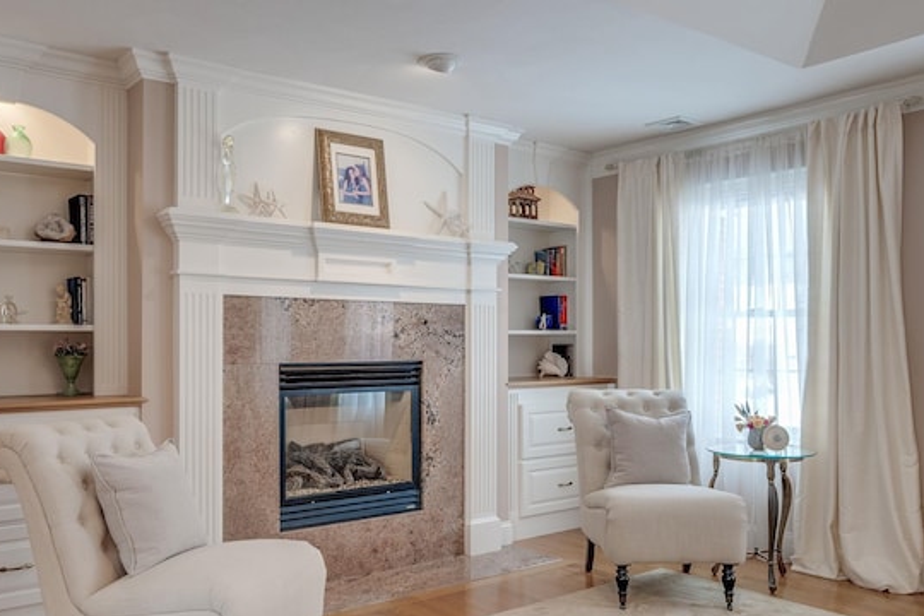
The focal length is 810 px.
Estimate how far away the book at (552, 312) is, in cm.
559.0
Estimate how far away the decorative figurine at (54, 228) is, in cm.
367.6
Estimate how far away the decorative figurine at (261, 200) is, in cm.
395.8
